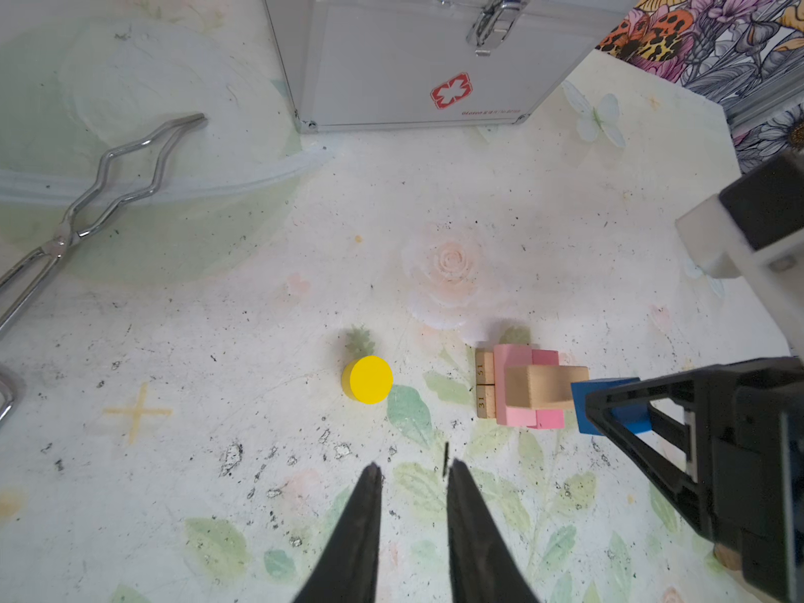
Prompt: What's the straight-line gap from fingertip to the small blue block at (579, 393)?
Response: Around 16.4 centimetres.

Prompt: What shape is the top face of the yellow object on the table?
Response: Its top face is round.

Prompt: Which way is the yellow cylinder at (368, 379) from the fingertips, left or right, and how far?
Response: Left by 3.0 centimetres.

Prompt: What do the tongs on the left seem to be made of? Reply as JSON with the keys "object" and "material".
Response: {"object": "tongs", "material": "metal"}

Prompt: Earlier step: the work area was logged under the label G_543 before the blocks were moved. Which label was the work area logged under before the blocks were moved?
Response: The work area was logged under the label G_543.

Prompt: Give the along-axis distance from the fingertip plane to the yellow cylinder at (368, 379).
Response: Around 11.9 centimetres.

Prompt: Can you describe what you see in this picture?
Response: A worn, floral-patterned white tabletop holds a yellow cylinder, a small group of pink and wooden blocks with a blue block held in a dark gripper beside them, metal tongs on the left and a silver case with a latch at the top.

